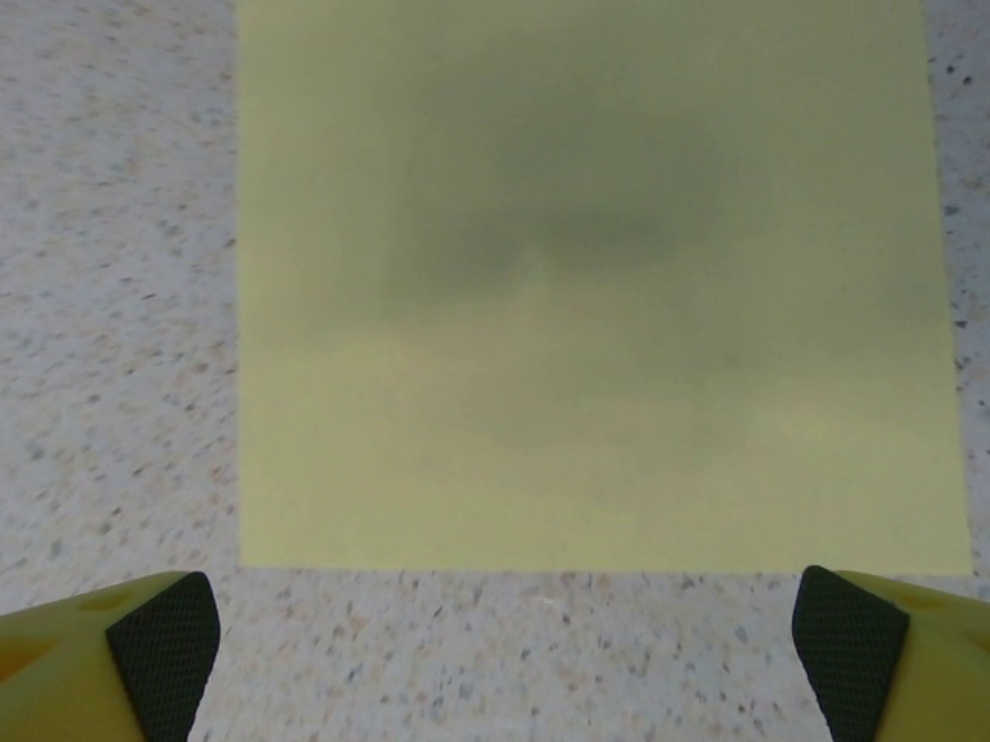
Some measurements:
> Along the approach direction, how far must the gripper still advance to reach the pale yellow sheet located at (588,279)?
9.4cm
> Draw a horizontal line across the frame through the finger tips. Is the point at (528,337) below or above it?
above
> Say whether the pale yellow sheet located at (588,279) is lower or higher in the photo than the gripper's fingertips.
higher
